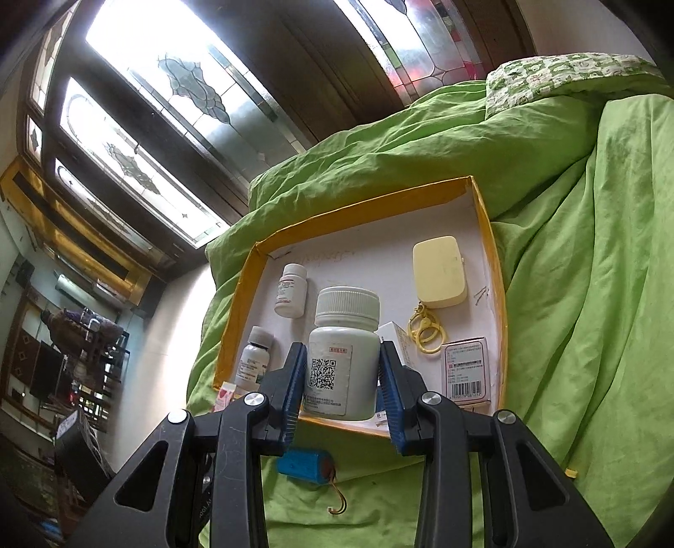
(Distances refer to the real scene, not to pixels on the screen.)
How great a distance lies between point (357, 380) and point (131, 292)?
3.023 metres

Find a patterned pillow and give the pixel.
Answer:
[560, 72]

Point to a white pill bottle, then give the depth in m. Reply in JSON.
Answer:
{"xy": [344, 358], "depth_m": 0.101}

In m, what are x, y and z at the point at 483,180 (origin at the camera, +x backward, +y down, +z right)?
(-0.223, -0.108, 0.150)

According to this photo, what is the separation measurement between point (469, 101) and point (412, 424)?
0.450 metres

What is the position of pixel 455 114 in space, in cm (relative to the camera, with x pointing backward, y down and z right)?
(-28.9, -24.8, 16.9)

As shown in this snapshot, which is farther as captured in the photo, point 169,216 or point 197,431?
point 169,216

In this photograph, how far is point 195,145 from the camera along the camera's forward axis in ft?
3.291

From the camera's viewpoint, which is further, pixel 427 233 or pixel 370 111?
pixel 370 111

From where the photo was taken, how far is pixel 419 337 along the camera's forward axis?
0.216m

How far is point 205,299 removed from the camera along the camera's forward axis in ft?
5.246

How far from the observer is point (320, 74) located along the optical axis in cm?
69.6

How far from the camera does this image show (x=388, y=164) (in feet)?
0.897

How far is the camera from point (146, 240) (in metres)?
1.744

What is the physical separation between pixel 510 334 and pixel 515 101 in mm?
275

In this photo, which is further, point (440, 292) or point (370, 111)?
point (370, 111)

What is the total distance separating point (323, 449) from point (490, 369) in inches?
6.63

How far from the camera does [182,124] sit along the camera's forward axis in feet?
2.919

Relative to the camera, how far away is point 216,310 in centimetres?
42.2
